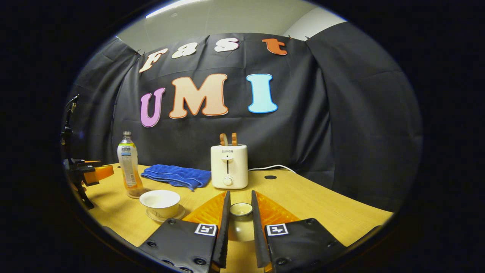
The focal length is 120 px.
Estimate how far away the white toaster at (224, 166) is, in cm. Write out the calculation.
Real span ~ 12.7 cm
Endpoints: (211, 167), (247, 166)
Span in pixels = sqrt((247 - 211)**2 + (167 - 166)**2) = 36 px
Distance from the camera = focal length * real span / span in pixels = 120 * 12.7 / 36 = 42.3 cm
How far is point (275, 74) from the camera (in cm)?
68.3
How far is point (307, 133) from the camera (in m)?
0.636
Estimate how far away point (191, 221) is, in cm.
6.8
